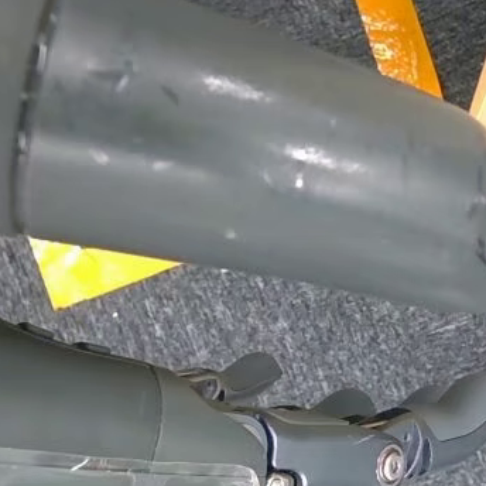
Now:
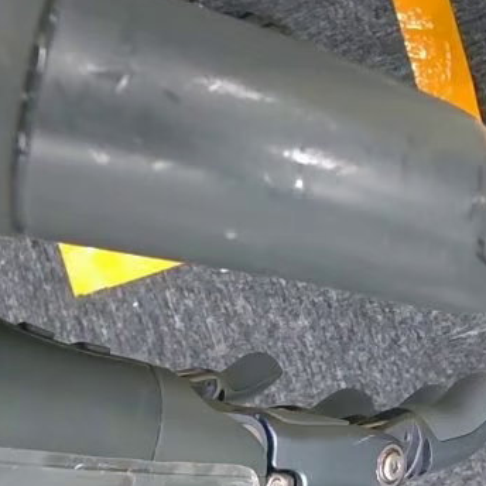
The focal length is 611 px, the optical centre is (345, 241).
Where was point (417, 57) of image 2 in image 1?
[383, 58]
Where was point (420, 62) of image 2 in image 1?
[386, 63]
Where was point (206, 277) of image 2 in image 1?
[185, 284]
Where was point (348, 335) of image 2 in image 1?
[327, 335]
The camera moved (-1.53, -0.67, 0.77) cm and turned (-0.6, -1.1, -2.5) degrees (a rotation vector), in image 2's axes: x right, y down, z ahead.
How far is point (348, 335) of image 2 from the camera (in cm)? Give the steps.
Match in image 1: (327, 335)
Lens distortion: small
Without the rotation = (327, 335) rotated by (0.6, 1.1, 2.5) degrees = (335, 328)
Disparity in x = 335 - 348 = -13 px
Pixels from centre = 335 - 345 = -10 px
Depth = (focal length * move right - pixels from centre * move ahead) / disparity = (611 * (-1.53) - (-10) * 0.77) / (-13) = (-934.83 - (-7.7)) / (-13) = -927.13 / (-13) = 71.3 cm
